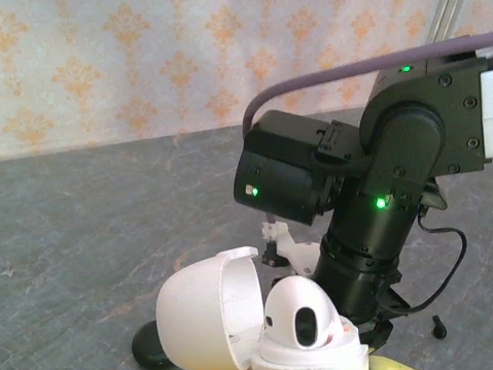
How wide should I open the fingers to get around the earbud at pixel (303,320) (mm)? 13 millimeters
